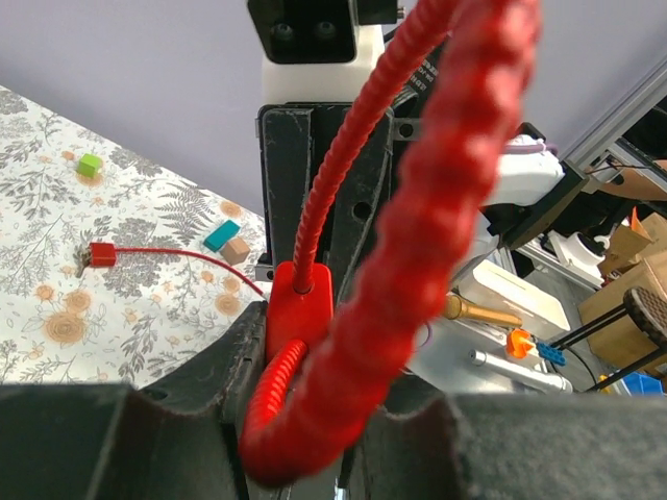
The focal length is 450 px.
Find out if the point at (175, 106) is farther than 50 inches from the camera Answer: No.
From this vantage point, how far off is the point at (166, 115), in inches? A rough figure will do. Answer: 30 inches.
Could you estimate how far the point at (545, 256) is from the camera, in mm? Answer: 1329 millimeters.
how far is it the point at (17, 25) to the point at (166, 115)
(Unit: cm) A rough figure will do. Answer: 27 centimeters.
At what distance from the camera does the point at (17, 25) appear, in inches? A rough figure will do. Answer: 27 inches.
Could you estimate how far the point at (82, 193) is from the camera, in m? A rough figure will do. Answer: 0.66 meters.
